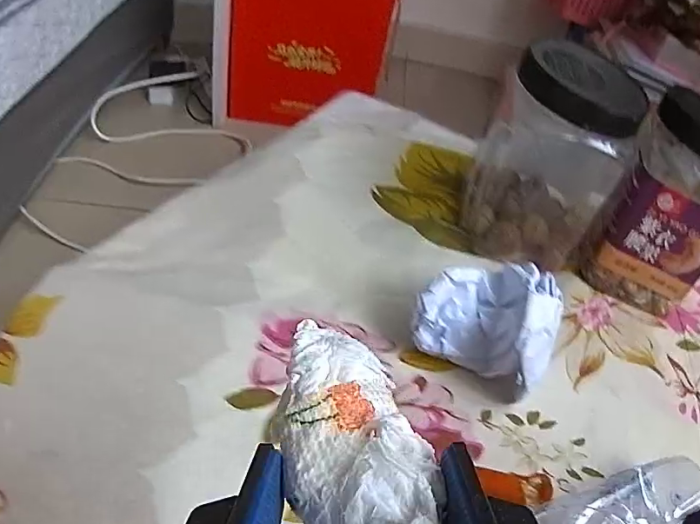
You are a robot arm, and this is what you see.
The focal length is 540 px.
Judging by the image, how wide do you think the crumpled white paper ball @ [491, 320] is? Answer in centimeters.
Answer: Close to 8.5 centimeters.
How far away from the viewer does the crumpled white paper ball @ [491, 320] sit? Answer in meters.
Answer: Maybe 0.324 meters.
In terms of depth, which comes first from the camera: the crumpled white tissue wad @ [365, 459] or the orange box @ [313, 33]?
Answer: Should be the crumpled white tissue wad.
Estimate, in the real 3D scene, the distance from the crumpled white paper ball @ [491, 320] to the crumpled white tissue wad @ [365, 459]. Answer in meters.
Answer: It comes to 0.231 meters.
